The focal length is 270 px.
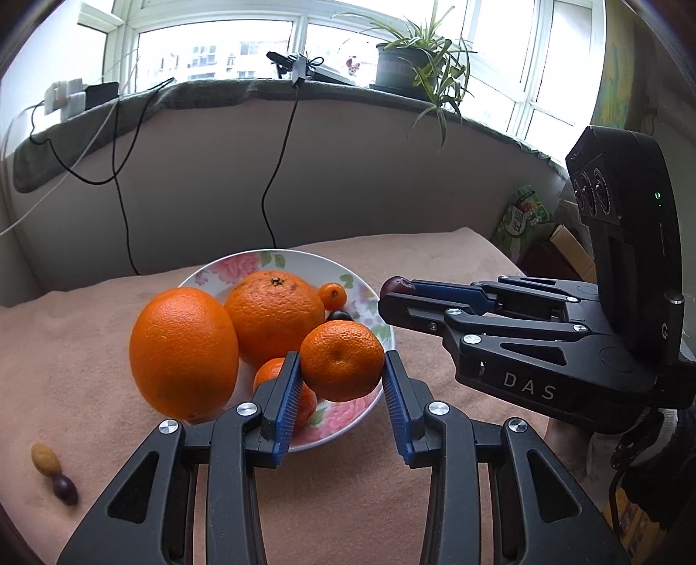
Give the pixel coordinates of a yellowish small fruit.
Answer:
[45, 459]

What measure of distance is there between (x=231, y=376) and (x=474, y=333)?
0.385ft

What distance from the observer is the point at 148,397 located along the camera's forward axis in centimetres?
9.6

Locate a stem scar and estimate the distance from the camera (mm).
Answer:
(277, 281), 171 mm

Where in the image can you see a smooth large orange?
[185, 353]

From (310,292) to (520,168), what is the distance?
29.66 inches

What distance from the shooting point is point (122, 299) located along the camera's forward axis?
0.200 meters

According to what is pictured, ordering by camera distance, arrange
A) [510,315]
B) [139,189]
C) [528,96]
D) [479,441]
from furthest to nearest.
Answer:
[528,96] > [139,189] > [510,315] > [479,441]

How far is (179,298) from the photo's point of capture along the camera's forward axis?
0.387ft

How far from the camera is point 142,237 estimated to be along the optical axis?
318mm

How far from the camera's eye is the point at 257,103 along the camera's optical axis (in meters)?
0.290

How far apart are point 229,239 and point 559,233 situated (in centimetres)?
81.6

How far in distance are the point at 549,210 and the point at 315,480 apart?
1.176 m

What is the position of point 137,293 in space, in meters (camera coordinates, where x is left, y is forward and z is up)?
(0.214, 0.211, -0.010)

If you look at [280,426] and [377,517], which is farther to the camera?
[377,517]

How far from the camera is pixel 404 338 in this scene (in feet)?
0.765

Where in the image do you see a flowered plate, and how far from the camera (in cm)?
[226, 270], 22.2 cm

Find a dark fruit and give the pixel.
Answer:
[339,316]

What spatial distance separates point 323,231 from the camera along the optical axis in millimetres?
478

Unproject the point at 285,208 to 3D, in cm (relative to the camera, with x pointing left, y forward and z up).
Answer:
(10.0, 41.4, 12.0)

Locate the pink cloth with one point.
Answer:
(87,313)

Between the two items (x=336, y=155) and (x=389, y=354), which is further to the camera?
(x=336, y=155)

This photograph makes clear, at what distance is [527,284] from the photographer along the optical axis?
0.144 m
